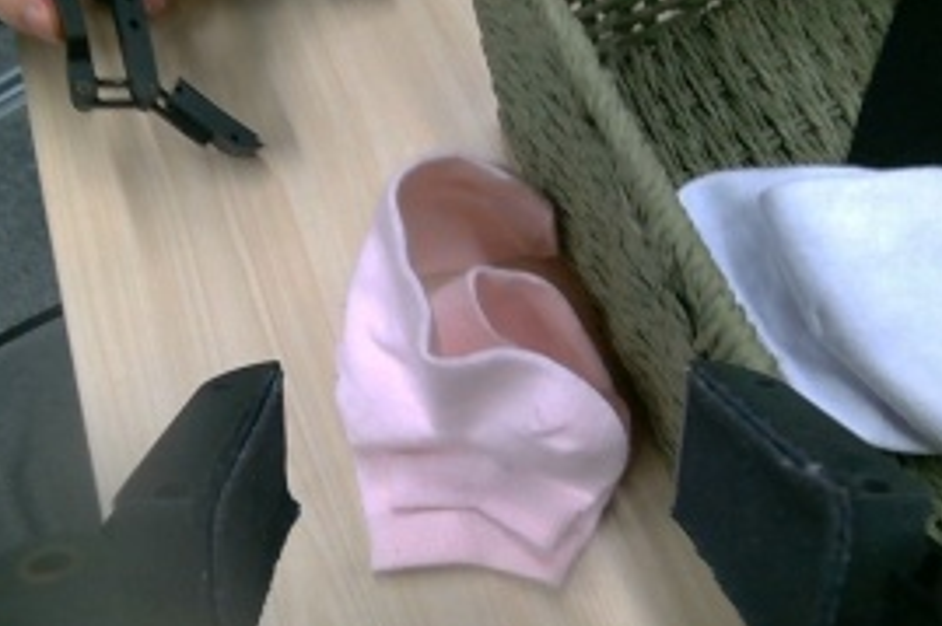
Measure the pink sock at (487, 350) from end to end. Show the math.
Actual span ≈ 12.2 cm
Edge pixels: (470, 565), (502, 171)
Apparent span = √((502 − 470)² + (565 − 171)²) = 395 px
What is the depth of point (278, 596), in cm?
25.9
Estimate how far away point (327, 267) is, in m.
0.291
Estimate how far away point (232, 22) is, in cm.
34.4
